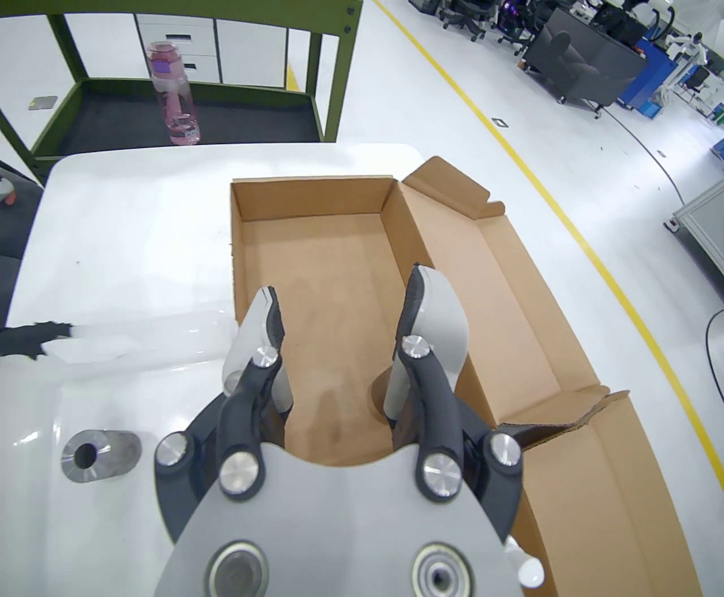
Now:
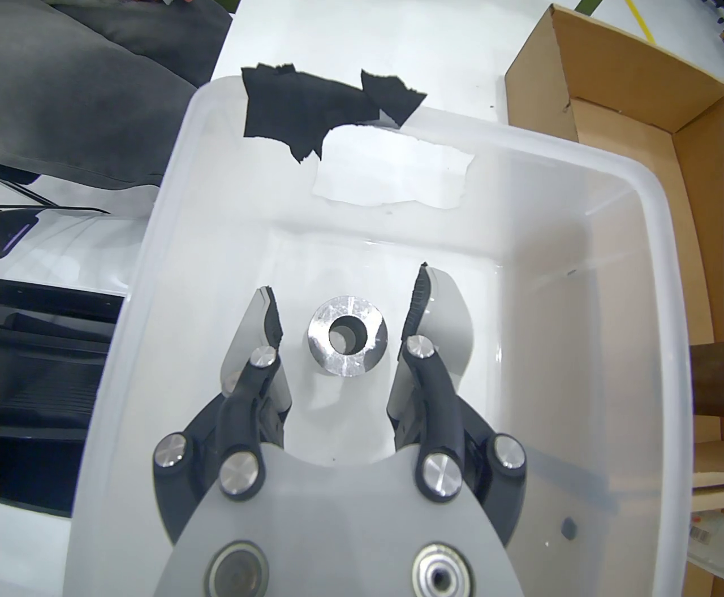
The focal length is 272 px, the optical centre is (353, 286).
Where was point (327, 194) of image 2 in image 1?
[75, 362]
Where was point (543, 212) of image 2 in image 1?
[209, 335]
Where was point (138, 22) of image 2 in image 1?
out of view
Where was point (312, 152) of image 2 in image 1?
[40, 354]
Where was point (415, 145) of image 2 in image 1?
[87, 339]
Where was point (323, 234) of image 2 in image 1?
[99, 379]
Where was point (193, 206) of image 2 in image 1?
out of view
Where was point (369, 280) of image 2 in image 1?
[136, 401]
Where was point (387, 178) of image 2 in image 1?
[95, 350]
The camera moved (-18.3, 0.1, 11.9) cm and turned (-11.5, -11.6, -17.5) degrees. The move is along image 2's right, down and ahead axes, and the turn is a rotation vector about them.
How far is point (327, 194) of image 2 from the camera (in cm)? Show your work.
In image 1: (75, 362)
Lens distortion: too large to triangulate
Estimated depth: about 15.6 cm
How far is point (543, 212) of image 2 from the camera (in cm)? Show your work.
In image 1: (209, 335)
Lens distortion: too large to triangulate
Estimated depth: about 14.4 cm
